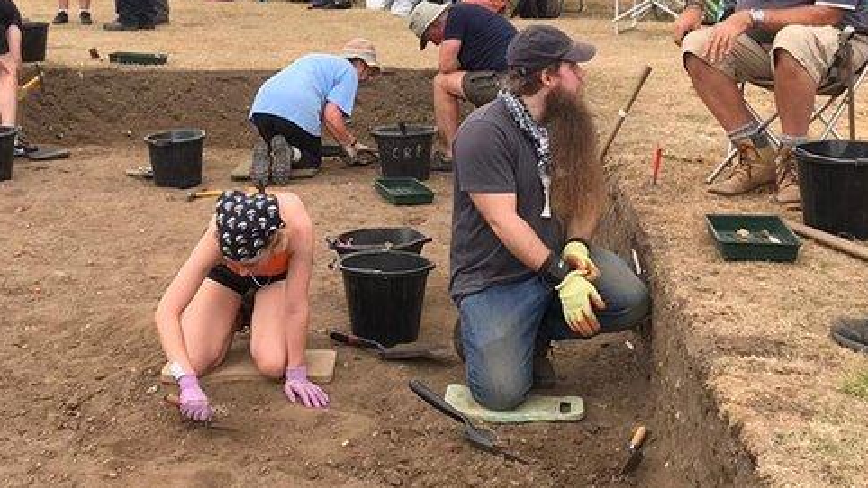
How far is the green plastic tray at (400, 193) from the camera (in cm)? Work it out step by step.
Endpoints: (376, 191), (433, 191)
Real span ≈ 33.1 cm
Span in pixels = 433 - 376 = 57 px
Focal length ≈ 1240 px
Distance = focal length × real span / span in pixels = 1240 × 33.1 / 57 = 720.1 cm
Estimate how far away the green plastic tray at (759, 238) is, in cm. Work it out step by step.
Endpoints: (710, 236), (799, 239)
Real span ≈ 33.8 cm
Span in pixels = √((799 - 710)² + (239 - 236)²) = 89 px
Distance = focal length × real span / span in pixels = 1240 × 33.8 / 89 = 470.9 cm
